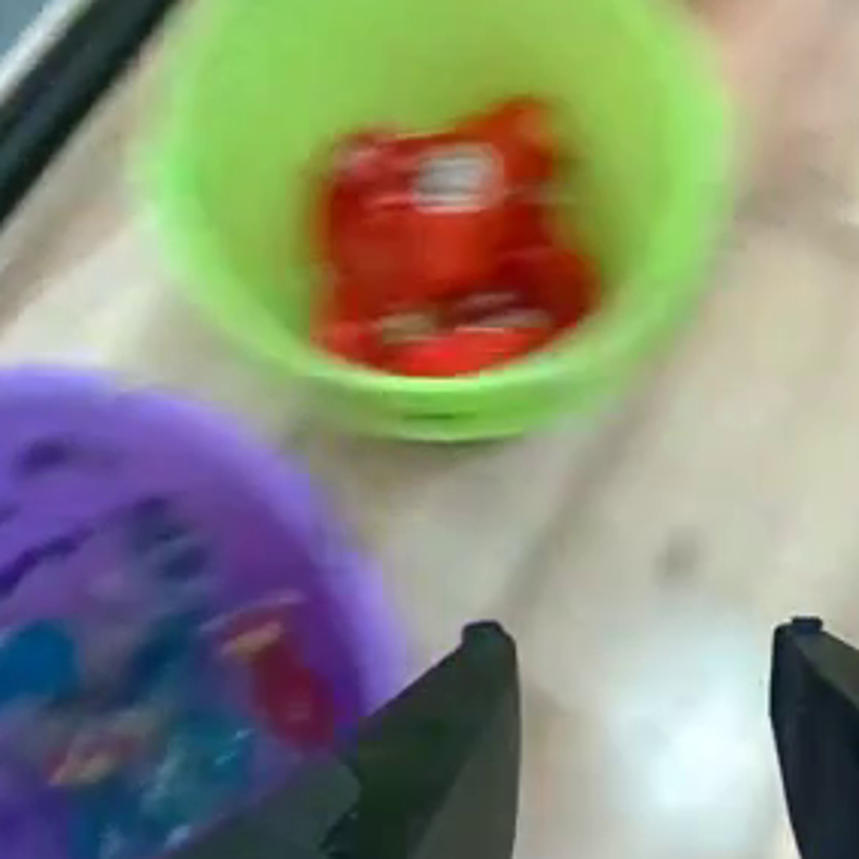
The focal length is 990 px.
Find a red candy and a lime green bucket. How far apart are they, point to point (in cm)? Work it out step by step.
Red candy: pixel (462, 277), depth ≈ 31.3 cm
Lime green bucket: pixel (347, 34), depth ≈ 30.4 cm
Offset across the image ≈ 8.2 cm
Depth offset = 31.3 - 30.4 = 0.9 cm
Distance = √(offset across the image² + depth offset²) = √(8.2² + 0.9²) = 8.2 cm
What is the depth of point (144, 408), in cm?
22.3
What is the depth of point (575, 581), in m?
0.352
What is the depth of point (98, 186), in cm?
36.8
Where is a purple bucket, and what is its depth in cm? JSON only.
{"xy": [1, 456], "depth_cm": 24.7}
